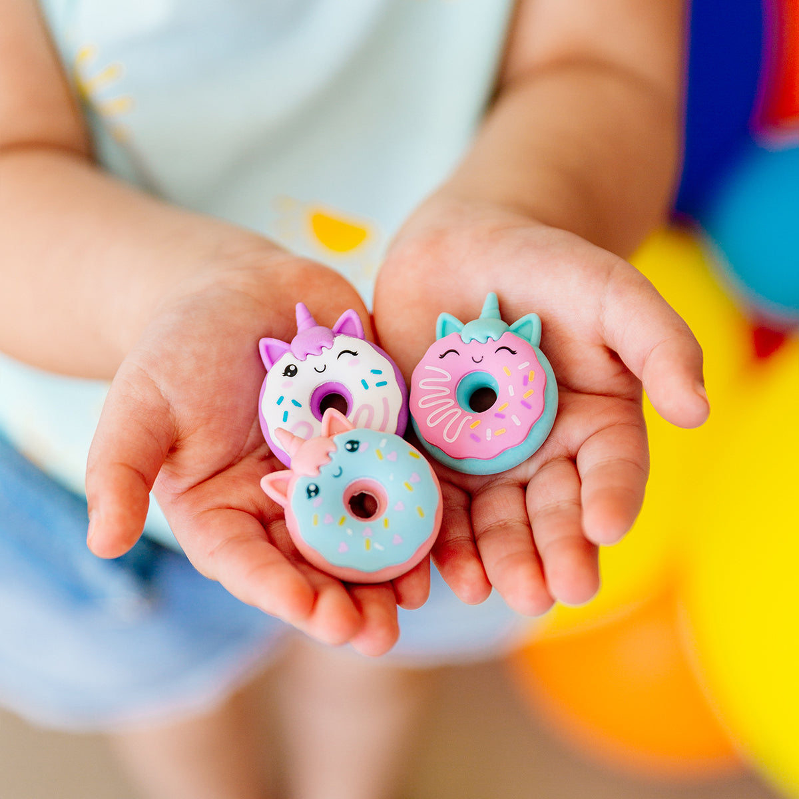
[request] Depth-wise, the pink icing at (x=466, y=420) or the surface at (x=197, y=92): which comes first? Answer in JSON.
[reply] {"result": "pink icing at (x=466, y=420)"}
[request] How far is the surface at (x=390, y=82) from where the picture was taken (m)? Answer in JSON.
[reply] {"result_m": 0.358}
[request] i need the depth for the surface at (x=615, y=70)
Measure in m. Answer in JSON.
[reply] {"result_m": 0.365}
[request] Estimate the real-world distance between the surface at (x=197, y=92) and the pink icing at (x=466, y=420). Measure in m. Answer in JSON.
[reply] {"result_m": 0.125}
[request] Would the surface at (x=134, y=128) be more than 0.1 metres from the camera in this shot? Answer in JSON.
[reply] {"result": true}
